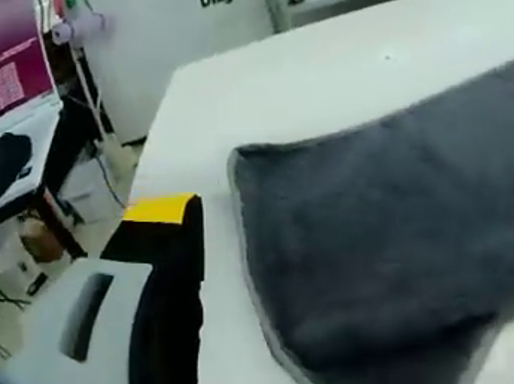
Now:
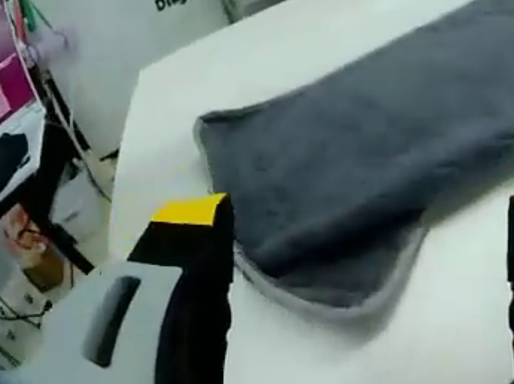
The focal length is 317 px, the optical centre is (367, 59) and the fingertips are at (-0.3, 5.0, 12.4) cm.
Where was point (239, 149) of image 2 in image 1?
[279, 195]
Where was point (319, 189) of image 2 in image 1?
[375, 265]
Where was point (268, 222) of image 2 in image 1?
[311, 298]
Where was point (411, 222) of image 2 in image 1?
[484, 322]
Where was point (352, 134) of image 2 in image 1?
[416, 198]
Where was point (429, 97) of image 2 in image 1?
[503, 162]
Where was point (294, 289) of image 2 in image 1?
out of view
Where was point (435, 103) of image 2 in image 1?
[509, 170]
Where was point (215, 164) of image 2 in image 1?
[248, 208]
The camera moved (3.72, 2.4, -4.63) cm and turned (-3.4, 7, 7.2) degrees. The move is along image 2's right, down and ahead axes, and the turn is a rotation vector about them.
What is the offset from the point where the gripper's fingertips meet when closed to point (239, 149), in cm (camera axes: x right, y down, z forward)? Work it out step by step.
Same point in image 1: (279, 195)
Lens distortion: too large to triangulate
Depth ~ 31.0 cm
Right of the camera ~ -13.7 cm
Down from the camera ~ 9.6 cm
From the fingertips = (right, down, depth) - fingertips = (-13.7, 9.6, 31.0) - (-0.3, 5.0, 12.4) = (-13.4, 4.6, 18.6) cm
Between the fingers? no
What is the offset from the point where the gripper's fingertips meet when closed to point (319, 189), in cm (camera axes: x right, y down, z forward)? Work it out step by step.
Same point in image 1: (375, 265)
Lens distortion: too large to triangulate
Depth ~ 23.1 cm
Right of the camera ~ -3.7 cm
Down from the camera ~ 10.2 cm
From the fingertips = (right, down, depth) - fingertips = (-3.7, 10.2, 23.1) - (-0.3, 5.0, 12.4) = (-3.4, 5.2, 10.7) cm
Between the fingers? no
